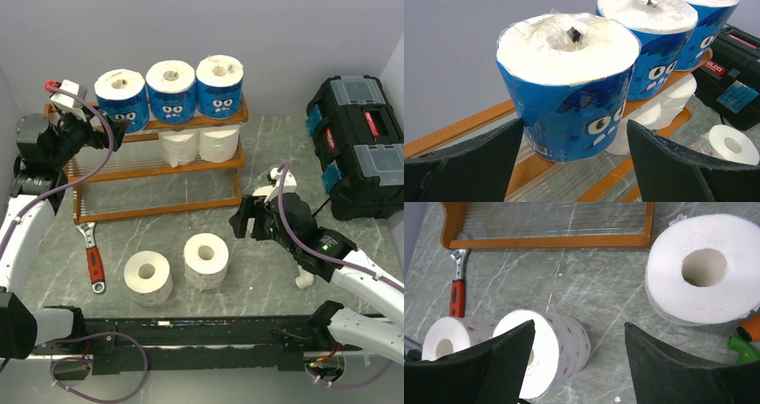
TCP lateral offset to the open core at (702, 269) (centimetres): right: 13.7
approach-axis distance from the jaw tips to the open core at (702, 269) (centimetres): 7.8
